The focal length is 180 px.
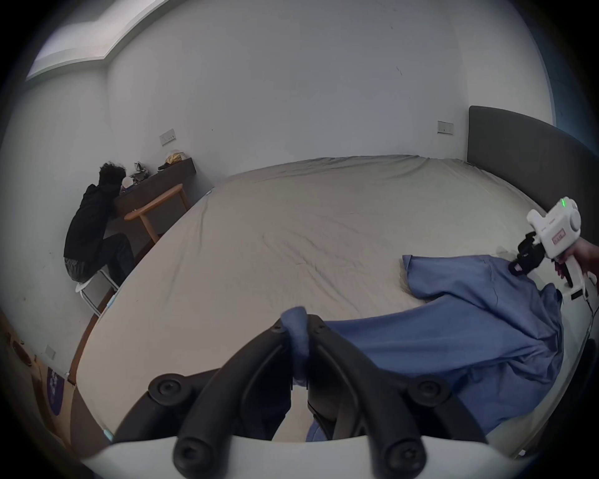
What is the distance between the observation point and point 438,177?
0.66 m

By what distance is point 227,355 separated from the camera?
0.741ft

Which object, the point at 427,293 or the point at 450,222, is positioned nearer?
the point at 427,293

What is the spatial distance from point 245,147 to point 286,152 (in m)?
0.30

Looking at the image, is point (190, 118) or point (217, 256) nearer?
point (217, 256)

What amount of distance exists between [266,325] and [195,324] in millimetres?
146

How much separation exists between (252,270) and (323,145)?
1042 millimetres

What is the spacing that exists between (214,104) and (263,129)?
1.370ft

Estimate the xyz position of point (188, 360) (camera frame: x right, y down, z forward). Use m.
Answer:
(-0.189, 0.203, 0.216)

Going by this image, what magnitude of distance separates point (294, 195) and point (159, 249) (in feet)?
1.86

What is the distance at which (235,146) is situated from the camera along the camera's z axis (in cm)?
110.6

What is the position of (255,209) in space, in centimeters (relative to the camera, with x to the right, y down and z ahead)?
(-16.4, -11.4, 63.1)

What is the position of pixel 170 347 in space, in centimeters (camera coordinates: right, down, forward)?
(-24.3, 20.1, 23.3)

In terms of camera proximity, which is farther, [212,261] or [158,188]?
[158,188]

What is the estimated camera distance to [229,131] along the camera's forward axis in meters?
1.04

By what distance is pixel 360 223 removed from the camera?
0.45 metres

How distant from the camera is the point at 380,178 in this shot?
70.7 cm

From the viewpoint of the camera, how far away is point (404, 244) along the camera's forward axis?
0.36 m

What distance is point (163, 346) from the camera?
0.23m

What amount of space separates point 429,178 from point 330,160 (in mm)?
624

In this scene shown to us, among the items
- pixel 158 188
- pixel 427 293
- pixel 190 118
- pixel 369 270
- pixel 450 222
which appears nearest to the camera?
pixel 427 293

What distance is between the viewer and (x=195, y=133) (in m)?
1.03

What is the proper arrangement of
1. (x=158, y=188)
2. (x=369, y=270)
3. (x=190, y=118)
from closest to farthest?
(x=369, y=270) → (x=158, y=188) → (x=190, y=118)
